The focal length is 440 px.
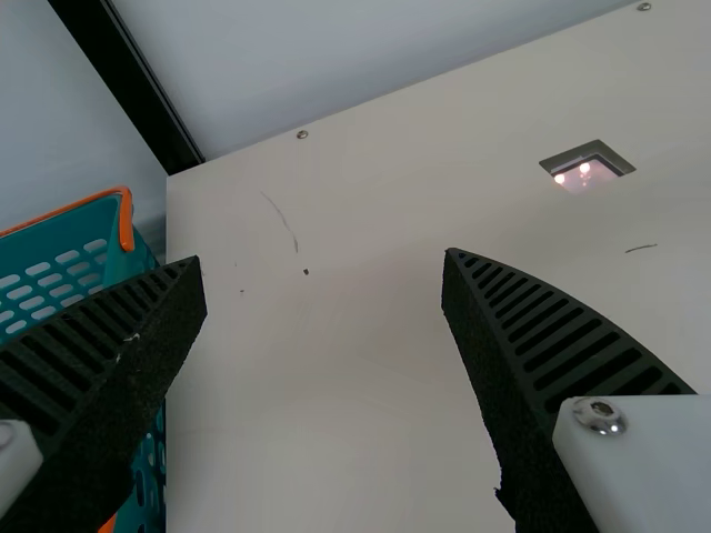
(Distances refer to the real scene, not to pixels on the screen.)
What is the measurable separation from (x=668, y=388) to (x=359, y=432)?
22.9 cm

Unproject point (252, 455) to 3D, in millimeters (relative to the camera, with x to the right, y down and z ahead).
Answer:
(-68, 130, 286)

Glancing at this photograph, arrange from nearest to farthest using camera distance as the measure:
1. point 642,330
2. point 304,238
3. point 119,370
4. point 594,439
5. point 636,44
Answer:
point 594,439 < point 119,370 < point 642,330 < point 304,238 < point 636,44

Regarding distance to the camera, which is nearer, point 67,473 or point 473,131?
point 67,473

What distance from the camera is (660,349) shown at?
27.0 cm

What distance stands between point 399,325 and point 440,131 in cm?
23.1

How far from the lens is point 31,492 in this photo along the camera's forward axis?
0.213 ft

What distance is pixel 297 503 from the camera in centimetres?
26.3

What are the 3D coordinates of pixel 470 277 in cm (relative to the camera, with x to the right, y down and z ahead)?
(3.0, 0.5, 11.4)

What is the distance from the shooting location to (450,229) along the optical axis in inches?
14.51

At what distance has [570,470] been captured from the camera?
0.065 metres

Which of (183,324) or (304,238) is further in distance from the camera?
(304,238)

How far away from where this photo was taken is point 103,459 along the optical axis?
0.268 ft

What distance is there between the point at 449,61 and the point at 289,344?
42.7cm

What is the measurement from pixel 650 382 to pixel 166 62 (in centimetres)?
52.3

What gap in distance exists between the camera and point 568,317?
94 millimetres

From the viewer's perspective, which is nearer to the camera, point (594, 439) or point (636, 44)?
point (594, 439)

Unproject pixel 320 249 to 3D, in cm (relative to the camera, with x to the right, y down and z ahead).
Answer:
(-3.1, -0.9, 38.6)

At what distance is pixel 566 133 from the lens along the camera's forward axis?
1.343 feet

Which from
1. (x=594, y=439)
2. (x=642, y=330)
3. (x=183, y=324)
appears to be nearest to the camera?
(x=594, y=439)

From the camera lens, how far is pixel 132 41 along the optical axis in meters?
0.432

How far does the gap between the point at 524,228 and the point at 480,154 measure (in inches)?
3.97

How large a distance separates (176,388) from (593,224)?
0.348 meters
